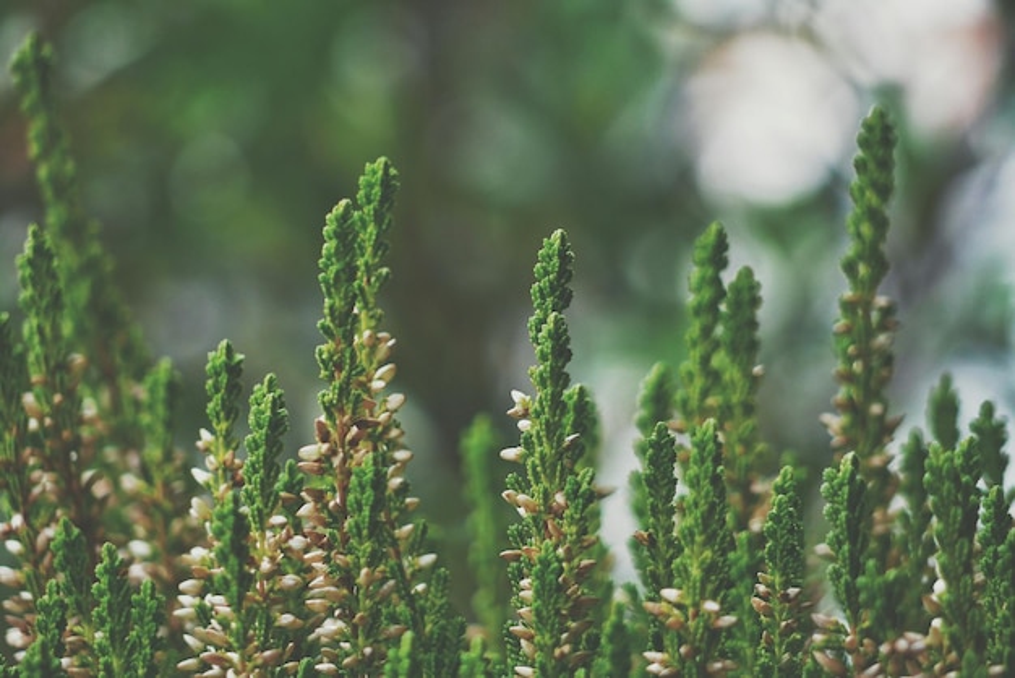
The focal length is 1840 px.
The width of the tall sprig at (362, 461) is 2 cm.
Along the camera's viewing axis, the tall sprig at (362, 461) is 33 cm out.
